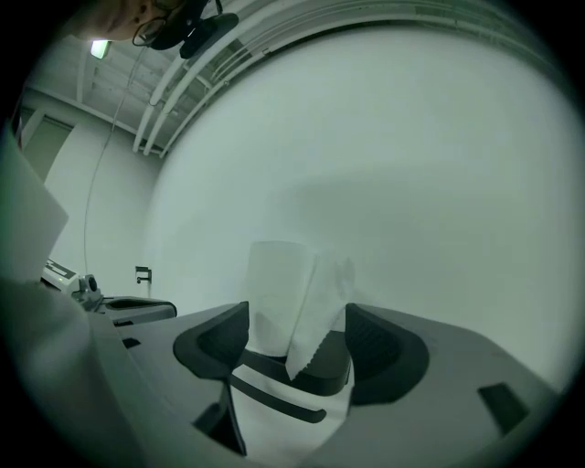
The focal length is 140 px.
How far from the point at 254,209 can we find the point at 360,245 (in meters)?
0.20

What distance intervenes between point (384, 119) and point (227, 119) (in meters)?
0.61

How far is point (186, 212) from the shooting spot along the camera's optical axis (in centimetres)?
42.3

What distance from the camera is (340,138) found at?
20.3 centimetres

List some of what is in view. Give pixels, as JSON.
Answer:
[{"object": "holder", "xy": [306, 373]}, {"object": "roll", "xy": [277, 293]}]

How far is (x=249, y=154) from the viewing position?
0.998 ft

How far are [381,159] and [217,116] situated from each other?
0.87 m

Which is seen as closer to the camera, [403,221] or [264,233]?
[403,221]

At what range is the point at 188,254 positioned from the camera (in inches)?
14.31

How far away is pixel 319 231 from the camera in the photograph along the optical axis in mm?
194

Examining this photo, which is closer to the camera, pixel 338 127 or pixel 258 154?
pixel 338 127

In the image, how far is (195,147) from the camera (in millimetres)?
571

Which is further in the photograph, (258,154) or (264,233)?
(258,154)

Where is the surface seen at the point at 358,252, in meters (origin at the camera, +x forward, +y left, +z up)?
(0.165, -0.083, -0.024)

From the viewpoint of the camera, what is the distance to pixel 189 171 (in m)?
0.50

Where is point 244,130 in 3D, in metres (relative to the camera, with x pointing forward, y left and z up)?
(0.351, 0.149, 0.317)

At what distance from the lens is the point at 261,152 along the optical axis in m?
0.28

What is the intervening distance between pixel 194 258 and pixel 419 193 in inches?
20.00
